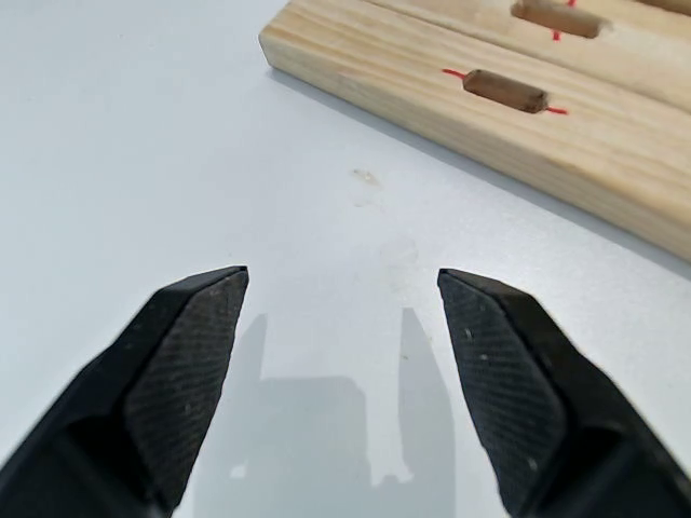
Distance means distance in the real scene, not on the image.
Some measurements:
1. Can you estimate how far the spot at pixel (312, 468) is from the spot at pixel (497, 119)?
Best guess: 14.4cm.
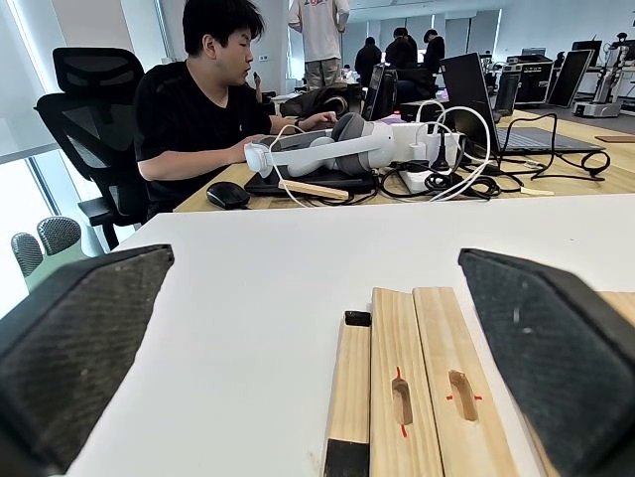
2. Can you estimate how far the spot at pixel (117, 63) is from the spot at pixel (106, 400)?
Best guess: 148.6cm.
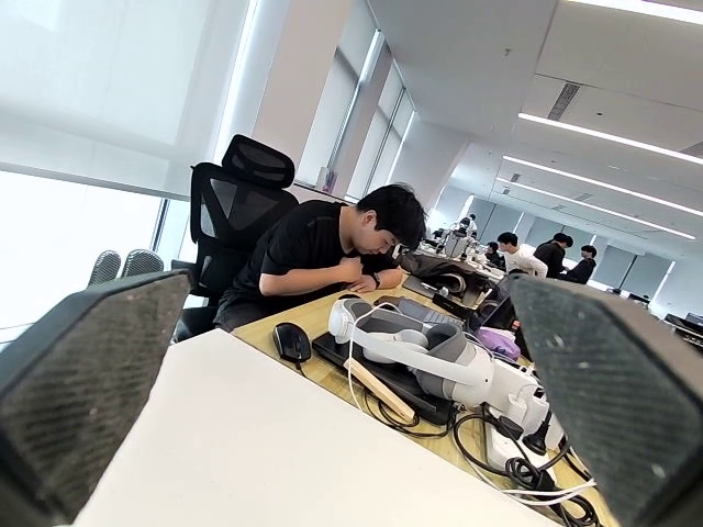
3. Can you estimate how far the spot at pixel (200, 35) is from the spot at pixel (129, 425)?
Best guess: 175.6cm.
